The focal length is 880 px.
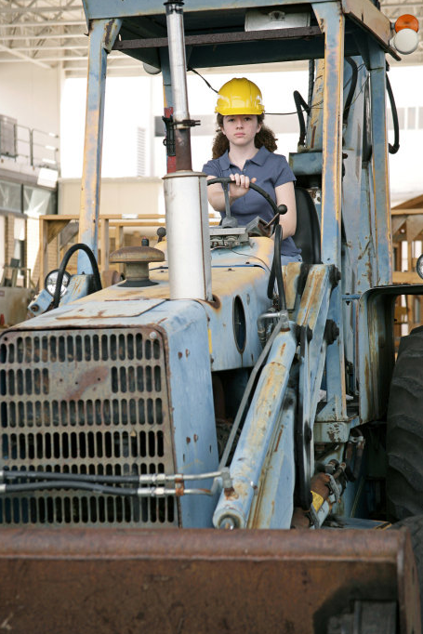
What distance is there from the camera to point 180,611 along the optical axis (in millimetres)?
1931

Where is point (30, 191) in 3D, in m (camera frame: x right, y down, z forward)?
(-6.68, -4.61, 32.45)

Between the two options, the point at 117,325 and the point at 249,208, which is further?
the point at 249,208

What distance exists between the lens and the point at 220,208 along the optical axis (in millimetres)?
4163

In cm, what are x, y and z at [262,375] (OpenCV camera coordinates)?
(16, 19, 283)

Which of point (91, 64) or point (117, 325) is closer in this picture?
point (117, 325)

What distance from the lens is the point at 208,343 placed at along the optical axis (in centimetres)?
277

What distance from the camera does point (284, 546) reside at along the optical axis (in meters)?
1.90

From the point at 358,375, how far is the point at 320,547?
2790 mm

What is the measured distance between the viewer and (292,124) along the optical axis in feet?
108

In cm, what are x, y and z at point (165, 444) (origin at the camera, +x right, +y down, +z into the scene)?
(-13, 34, 237)

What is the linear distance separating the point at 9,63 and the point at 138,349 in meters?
35.1

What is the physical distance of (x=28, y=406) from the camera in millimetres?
2443

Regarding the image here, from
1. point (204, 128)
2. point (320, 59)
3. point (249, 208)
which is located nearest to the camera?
point (249, 208)

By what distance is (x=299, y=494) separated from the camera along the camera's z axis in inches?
118

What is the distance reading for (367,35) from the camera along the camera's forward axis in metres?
4.59

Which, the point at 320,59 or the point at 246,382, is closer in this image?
the point at 246,382

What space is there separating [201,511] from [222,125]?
245 cm

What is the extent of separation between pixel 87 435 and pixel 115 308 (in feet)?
1.52

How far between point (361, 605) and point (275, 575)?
0.19 meters

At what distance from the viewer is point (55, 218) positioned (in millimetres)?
16960

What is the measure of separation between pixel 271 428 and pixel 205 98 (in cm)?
3153

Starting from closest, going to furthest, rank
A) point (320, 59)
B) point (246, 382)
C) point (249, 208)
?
point (246, 382) < point (249, 208) < point (320, 59)
